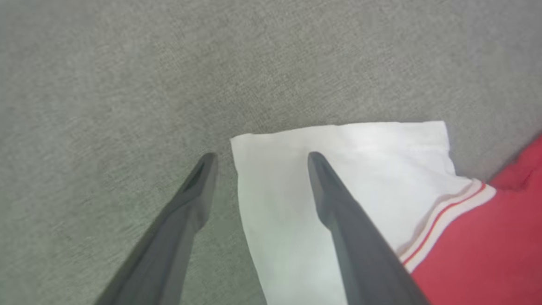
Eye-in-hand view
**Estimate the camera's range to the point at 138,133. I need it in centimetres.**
13.8 cm

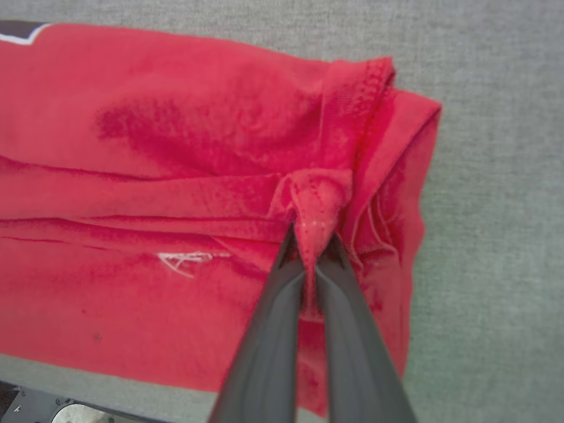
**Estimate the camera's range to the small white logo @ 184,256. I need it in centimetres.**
11.0 cm

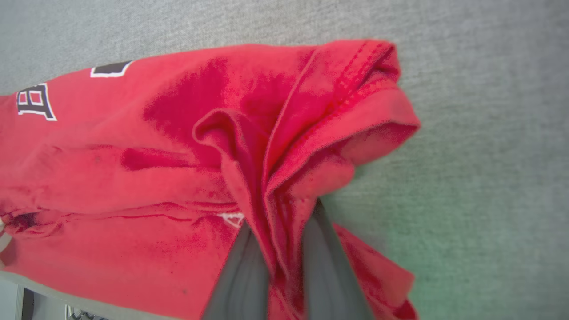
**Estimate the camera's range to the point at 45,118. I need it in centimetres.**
14.2 cm

